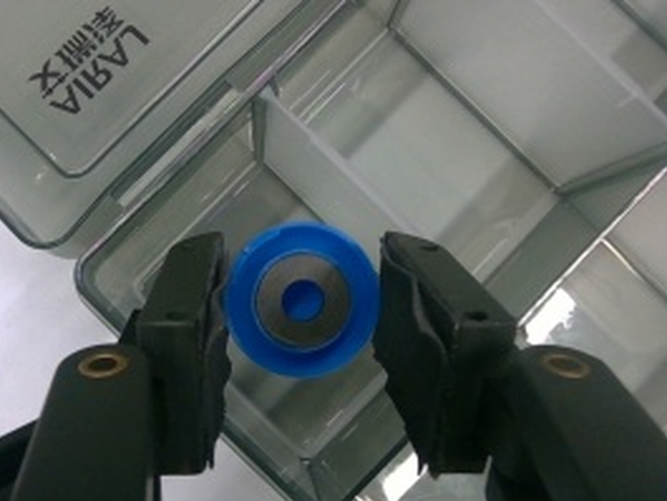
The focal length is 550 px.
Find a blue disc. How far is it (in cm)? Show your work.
Position in the image: (305, 242)
Edge pixels: (302, 222), (302, 376)
Size in the image = 376 - 222 = 154 px
Physical size ≈ 2.7 cm
Depth = focal length × physical size / size in the image = 550 × 2.7 / 154 = 9.6 cm
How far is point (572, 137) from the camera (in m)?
0.123
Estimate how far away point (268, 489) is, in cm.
13.8
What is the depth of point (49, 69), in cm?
12.4
